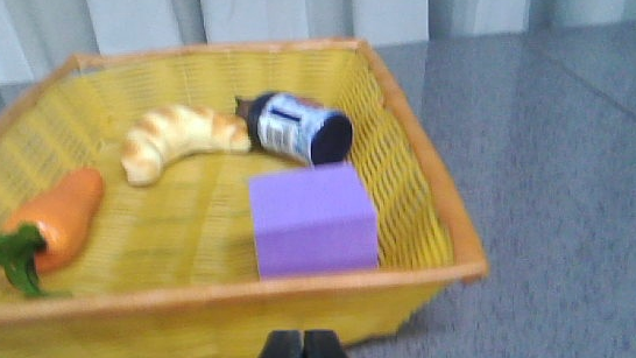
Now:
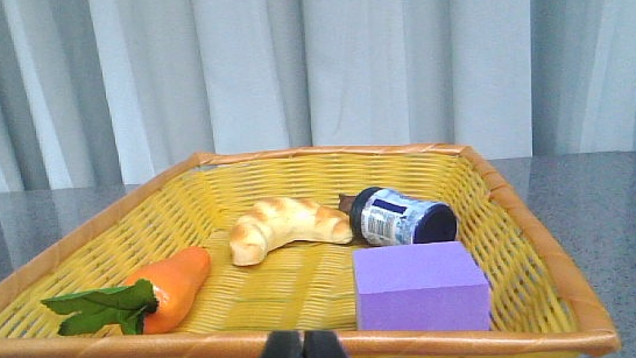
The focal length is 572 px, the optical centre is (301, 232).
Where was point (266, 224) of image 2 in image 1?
[159, 138]
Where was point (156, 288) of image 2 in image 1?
[44, 227]
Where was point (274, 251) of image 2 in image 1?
[170, 165]
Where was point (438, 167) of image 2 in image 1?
[335, 65]
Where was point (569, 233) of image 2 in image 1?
[458, 128]
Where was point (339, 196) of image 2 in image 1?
[236, 99]
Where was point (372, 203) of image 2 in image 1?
[268, 110]
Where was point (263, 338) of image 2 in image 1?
[157, 292]
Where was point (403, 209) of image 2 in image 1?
[300, 117]
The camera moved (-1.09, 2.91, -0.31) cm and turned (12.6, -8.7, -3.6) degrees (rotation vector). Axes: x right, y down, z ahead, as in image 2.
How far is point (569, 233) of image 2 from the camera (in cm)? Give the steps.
Same point in image 1: (458, 128)
Lens distortion: small
With the camera's turn undone = (458, 128) rotated by (-12.6, 8.7, 3.6) degrees = (556, 266)
Disparity in y = 266 - 233 = 33 px
Pixels from centre = 266 - 232 = 34 px
Depth = (focal length × move down - pixels from centre × move ahead) / disparity = (572 × 2.91 - 34 × (-0.31)) / 33 = (1664.52 - (-10.54)) / 33 = 1675.06 / 33 = 50.8 cm
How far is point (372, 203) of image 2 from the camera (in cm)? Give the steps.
Same point in image 1: (268, 110)
Lens distortion: small
With the camera's turn undone = (268, 110) rotated by (-12.6, 8.7, 3.6) degrees = (359, 238)
Disparity in y = 238 - 203 = 35 px
Pixels from centre = 238 - 232 = 6 px
Depth = (focal length × move down - pixels from centre × move ahead) / disparity = (572 × 2.91 - 6 × (-0.31)) / 35 = (1664.52 - (-1.86)) / 35 = 1666.38 / 35 = 47.6 cm
